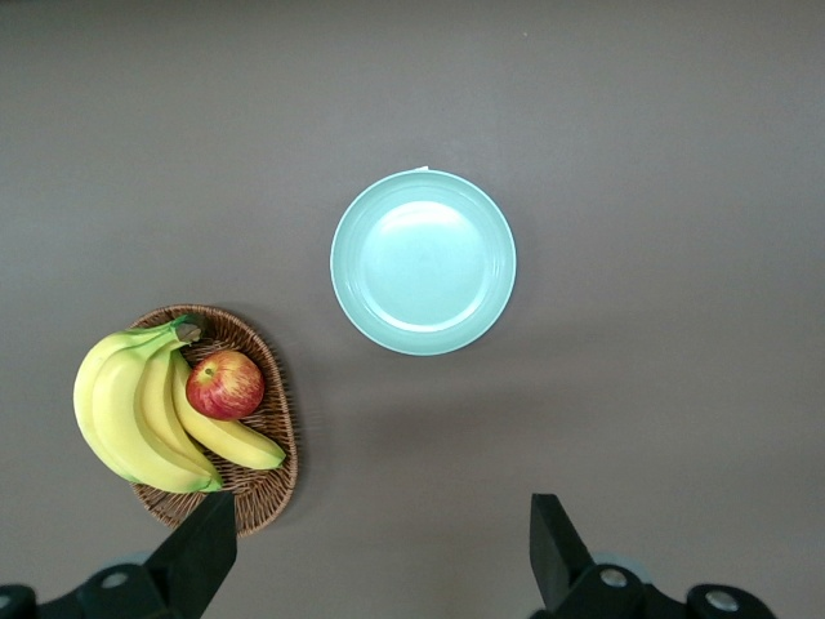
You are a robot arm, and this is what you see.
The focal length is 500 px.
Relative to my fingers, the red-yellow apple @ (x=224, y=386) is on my left.
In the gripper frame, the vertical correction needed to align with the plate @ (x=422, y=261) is 8.7 centimeters up.
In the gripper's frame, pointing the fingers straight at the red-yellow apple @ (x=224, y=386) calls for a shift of 18.9 centimeters to the left and 4.2 centimeters down.
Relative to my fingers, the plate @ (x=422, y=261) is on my right.
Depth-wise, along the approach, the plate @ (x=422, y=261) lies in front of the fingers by 39.3 centimeters.
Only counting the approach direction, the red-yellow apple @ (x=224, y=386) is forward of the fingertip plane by 35.0 centimeters.
